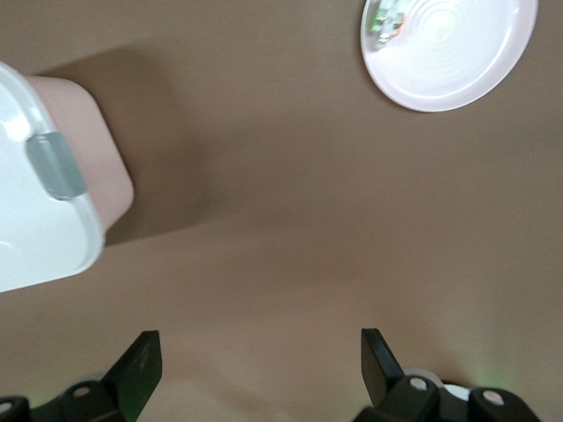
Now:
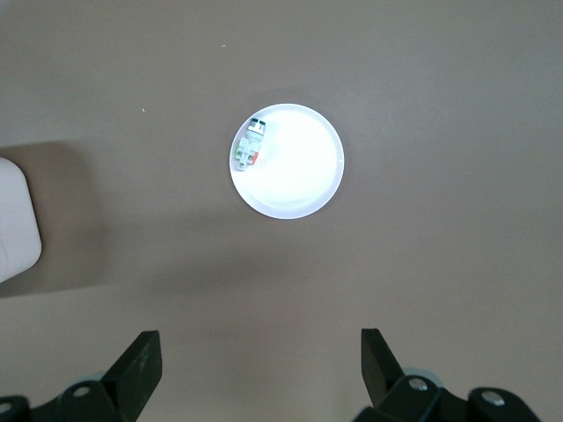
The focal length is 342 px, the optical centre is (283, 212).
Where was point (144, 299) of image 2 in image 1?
[259, 232]
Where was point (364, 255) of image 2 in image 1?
[543, 149]
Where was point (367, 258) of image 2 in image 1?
[547, 154]
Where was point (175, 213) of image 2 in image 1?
[288, 122]
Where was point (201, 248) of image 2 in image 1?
[325, 164]
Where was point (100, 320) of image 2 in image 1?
[211, 260]
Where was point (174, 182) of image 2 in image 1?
[283, 80]
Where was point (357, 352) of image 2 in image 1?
[520, 270]
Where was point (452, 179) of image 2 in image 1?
out of view
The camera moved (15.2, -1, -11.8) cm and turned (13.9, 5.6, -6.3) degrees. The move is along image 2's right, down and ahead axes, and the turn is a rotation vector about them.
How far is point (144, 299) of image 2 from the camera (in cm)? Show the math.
Match in image 1: (259, 232)
Lens distortion: small
Without the rotation = (259, 232) rotated by (-13.9, -5.6, 6.3) degrees = (216, 314)
Disparity in x = 216 − 144 = 72 px
Pixels from centre = 216 − 283 = -67 px
Depth = (focal length × move right − pixels from centre × move ahead) ÷ disparity = (342 × 15.2 − (-67) × (-11.8)) ÷ 72 = (5198.4 − 790.6) ÷ 72 = 4407.8 ÷ 72 = 61.2 cm
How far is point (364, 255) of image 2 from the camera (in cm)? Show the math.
Match in image 1: (543, 149)
Lens distortion: small
Without the rotation = (543, 149) rotated by (-13.9, -5.6, 6.3) degrees = (493, 259)
Disparity in x = 493 − 364 = 129 px
Pixels from centre = 493 − 283 = 210 px
Depth = (focal length × move right − pixels from centre × move ahead) ÷ disparity = (342 × 15.2 − 210 × (-11.8)) ÷ 129 = (5198.4 − (-2478)) ÷ 129 = 7676.4 ÷ 129 = 59.5 cm
